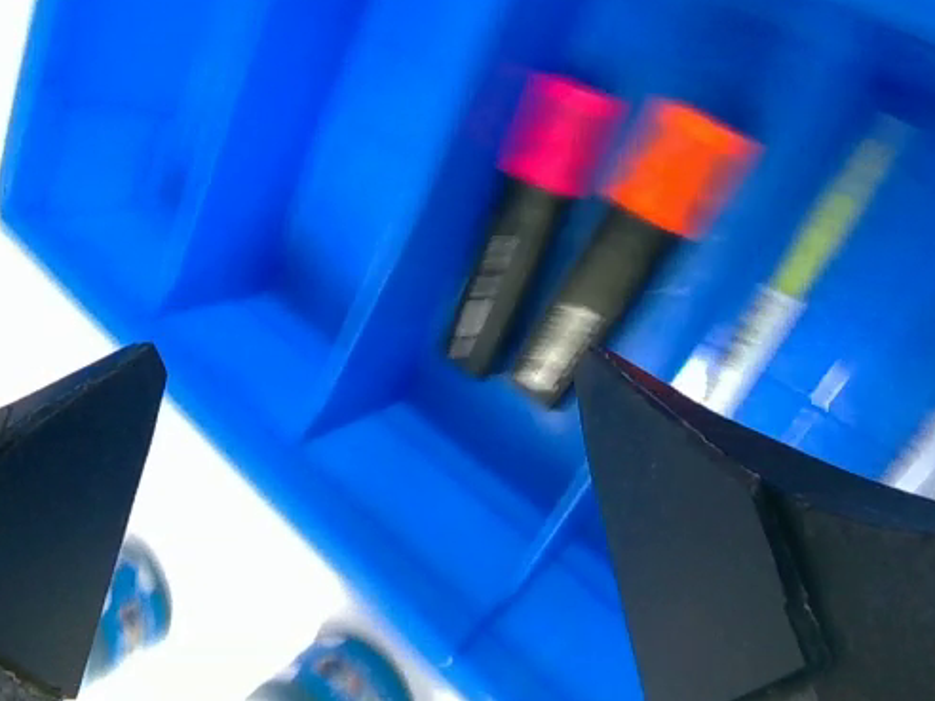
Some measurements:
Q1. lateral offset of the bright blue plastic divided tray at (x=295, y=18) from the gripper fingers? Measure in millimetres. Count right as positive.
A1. -30

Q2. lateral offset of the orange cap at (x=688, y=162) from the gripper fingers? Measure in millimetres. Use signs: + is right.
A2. +89

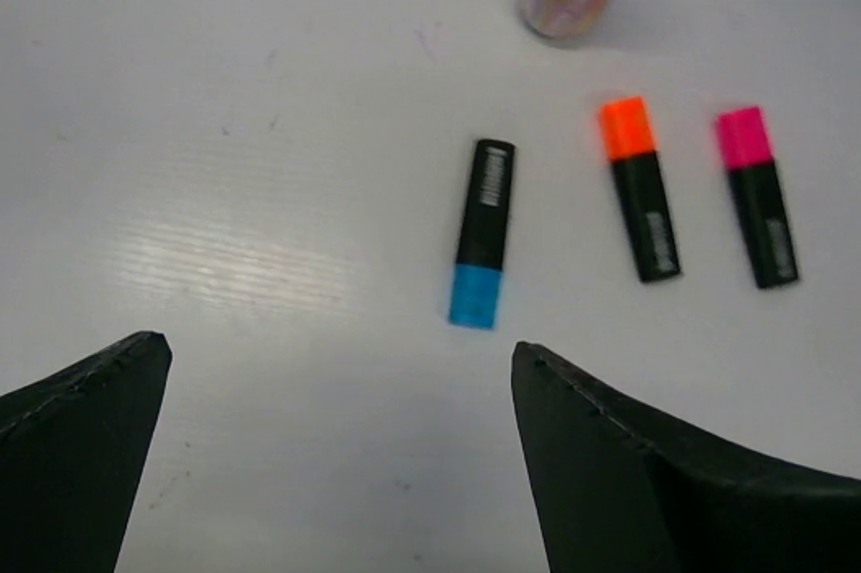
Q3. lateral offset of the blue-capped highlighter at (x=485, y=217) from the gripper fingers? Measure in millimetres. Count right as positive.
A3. +72

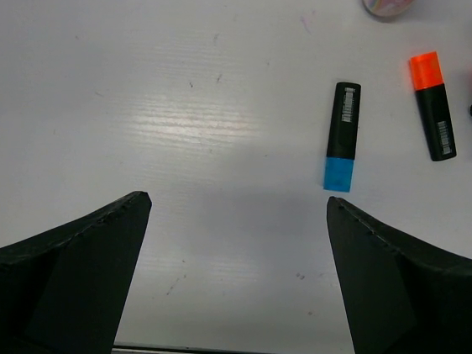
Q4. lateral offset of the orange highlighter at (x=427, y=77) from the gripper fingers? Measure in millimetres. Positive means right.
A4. +175

